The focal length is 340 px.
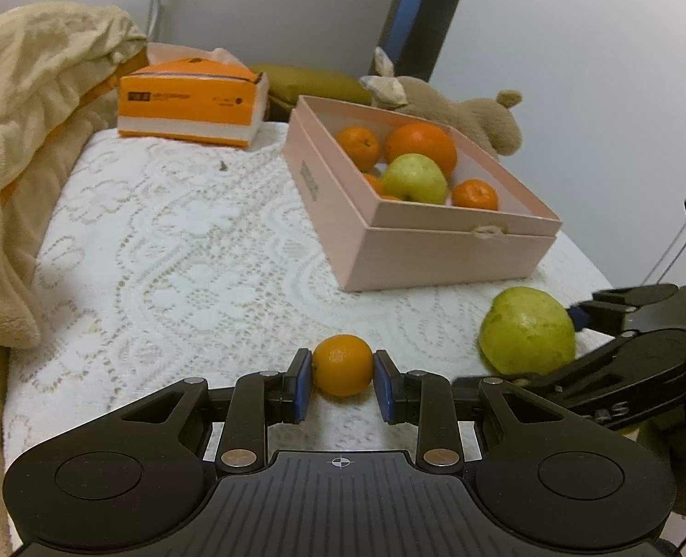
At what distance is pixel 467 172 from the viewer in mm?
362

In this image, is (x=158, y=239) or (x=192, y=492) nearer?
(x=192, y=492)

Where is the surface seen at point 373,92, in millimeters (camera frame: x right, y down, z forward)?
(35, -212, 350)

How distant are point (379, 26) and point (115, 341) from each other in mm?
2092

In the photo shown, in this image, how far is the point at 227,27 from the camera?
50.71 inches

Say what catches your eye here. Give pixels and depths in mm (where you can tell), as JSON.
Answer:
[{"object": "beige blanket", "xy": [22, 124]}, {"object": "small mandarin", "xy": [342, 365], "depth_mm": 137}, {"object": "orange tissue box", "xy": [189, 106], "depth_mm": 284}]

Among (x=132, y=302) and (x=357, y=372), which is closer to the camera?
(x=357, y=372)

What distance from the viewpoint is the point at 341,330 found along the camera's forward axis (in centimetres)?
19.3

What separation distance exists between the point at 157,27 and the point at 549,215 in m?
1.774

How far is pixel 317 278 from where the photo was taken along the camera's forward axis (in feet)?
0.716

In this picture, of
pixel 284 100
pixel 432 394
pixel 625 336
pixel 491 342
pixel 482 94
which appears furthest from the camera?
pixel 284 100

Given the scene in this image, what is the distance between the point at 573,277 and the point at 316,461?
38.8cm

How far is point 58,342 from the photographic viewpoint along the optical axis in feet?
0.424

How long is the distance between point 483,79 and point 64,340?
96.1 centimetres

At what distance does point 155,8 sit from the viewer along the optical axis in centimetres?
101.8

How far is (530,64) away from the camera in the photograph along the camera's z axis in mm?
595

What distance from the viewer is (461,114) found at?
0.405 m

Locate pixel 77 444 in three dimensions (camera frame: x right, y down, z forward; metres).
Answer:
(-0.058, 0.037, 0.052)
